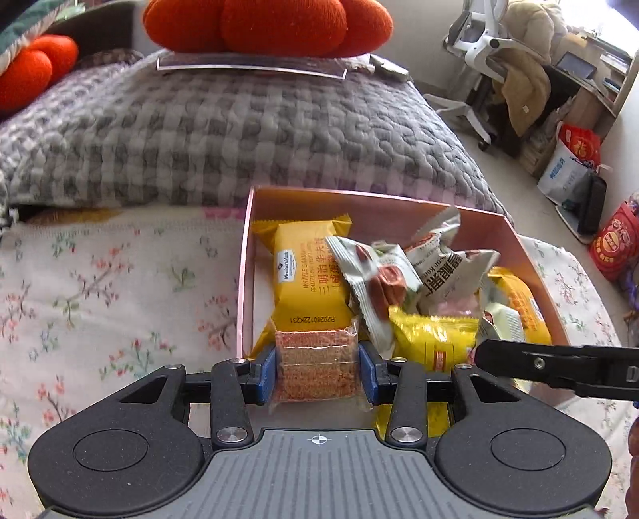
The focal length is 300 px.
the office chair located at (483, 43) distance from the spot at pixel (405, 221) ... 57.1 inches.
closest to lens, the pink box located at (245, 255) or the office chair located at (483, 43) ... The pink box.
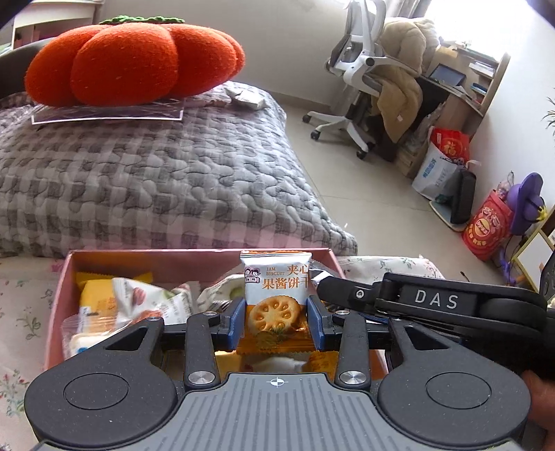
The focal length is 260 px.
the jam biscuit packet located at (276, 295) distance from the spot at pixel (204, 432) ... 4.5 inches.
closest to lens, the spot at pixel (311, 46) or the jam biscuit packet located at (276, 295) ... The jam biscuit packet located at (276, 295).
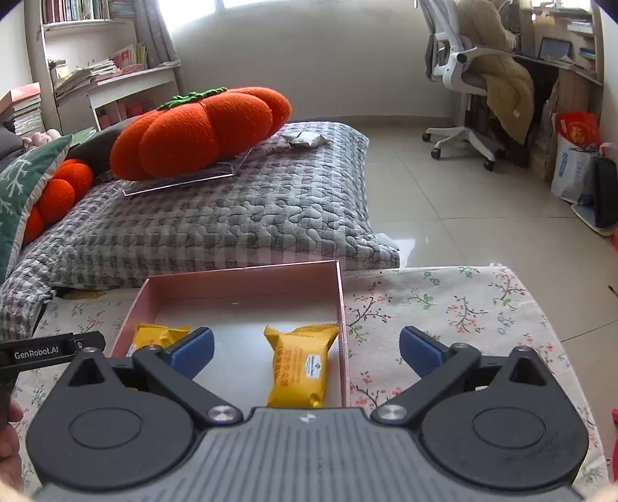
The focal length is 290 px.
the orange pumpkin cushion located at (201, 131) distance from the pink box located at (240, 279) ... 9.6 inches.
closest to lens, the pink box located at (240, 279) or the orange pumpkin cushion located at (201, 131) ... The pink box.
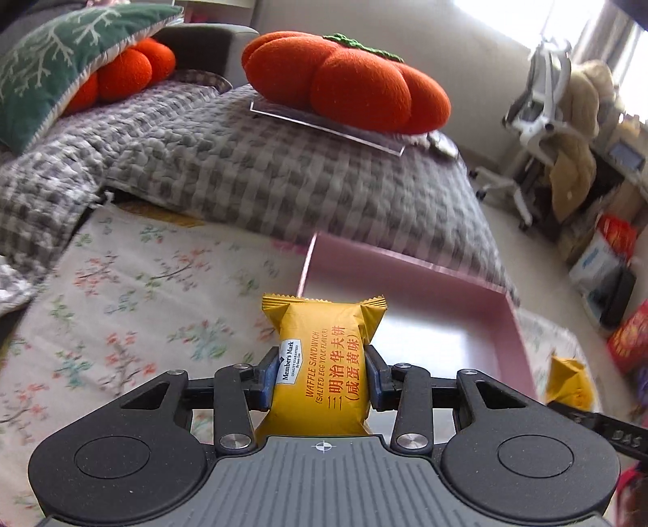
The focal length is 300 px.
the pink open box located at (466, 292) distance from the orange pumpkin cushion located at (348, 85) ... 11.8 inches.
